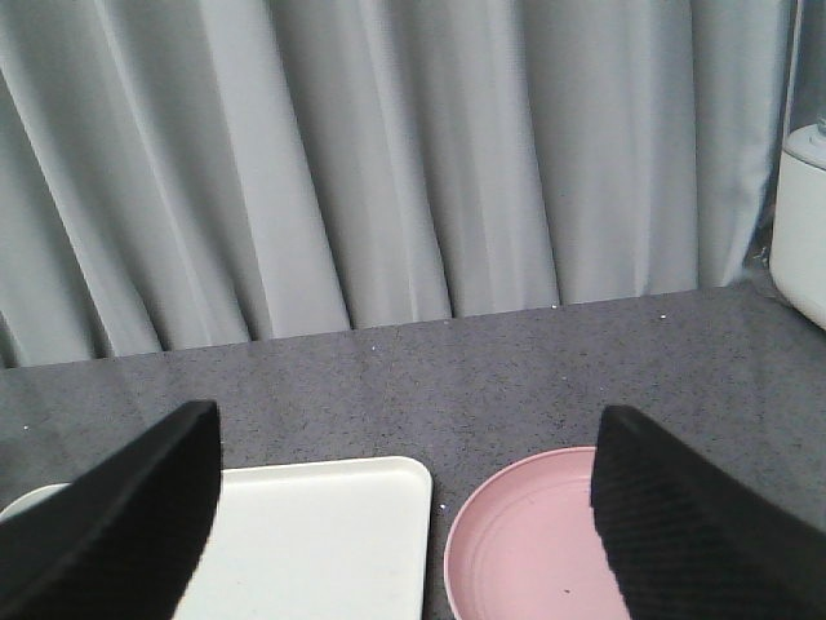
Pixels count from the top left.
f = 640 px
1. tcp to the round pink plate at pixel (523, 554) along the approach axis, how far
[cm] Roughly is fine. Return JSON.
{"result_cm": 24}
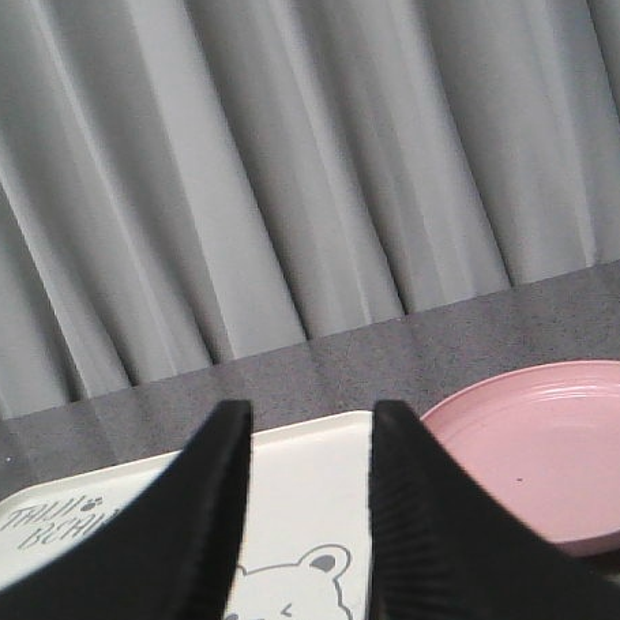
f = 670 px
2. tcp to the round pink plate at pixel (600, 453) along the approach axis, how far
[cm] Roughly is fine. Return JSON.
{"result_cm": 26}
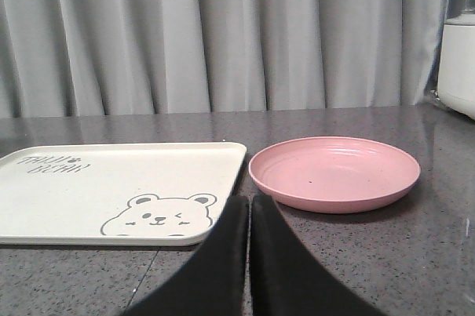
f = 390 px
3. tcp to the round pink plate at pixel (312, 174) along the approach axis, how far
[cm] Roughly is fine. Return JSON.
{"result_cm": 34}
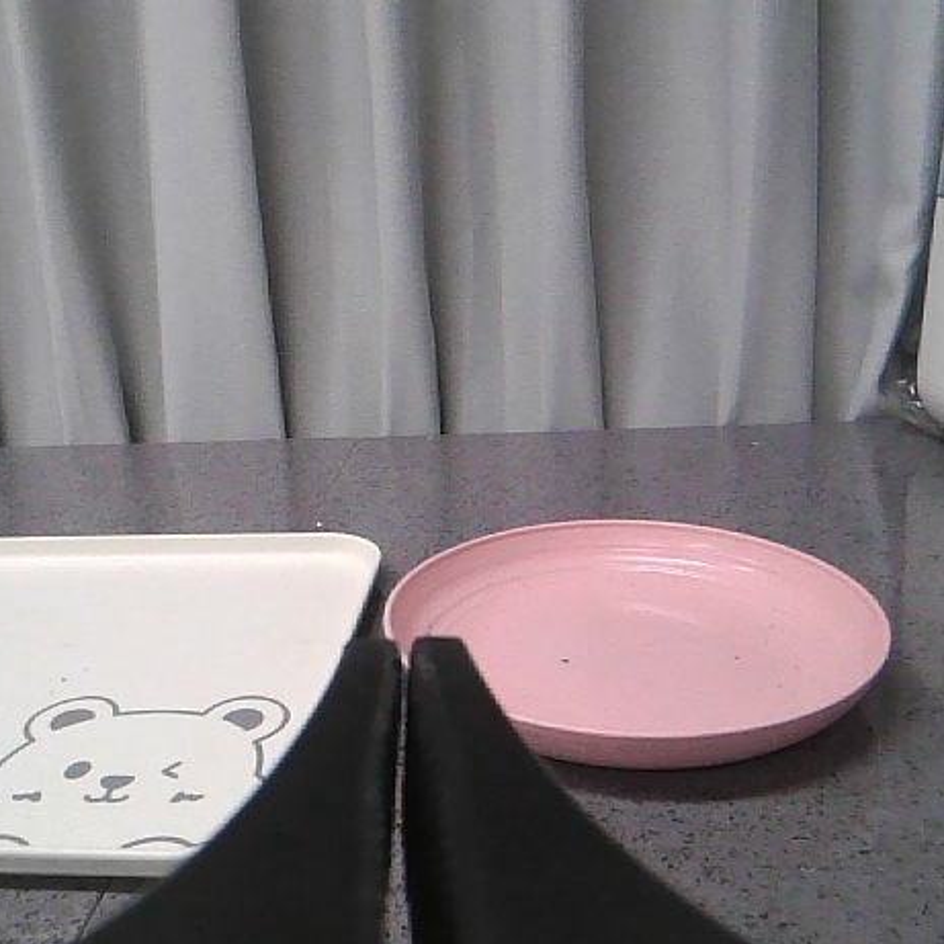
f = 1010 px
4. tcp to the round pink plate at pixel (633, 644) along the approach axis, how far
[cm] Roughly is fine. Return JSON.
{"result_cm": 27}
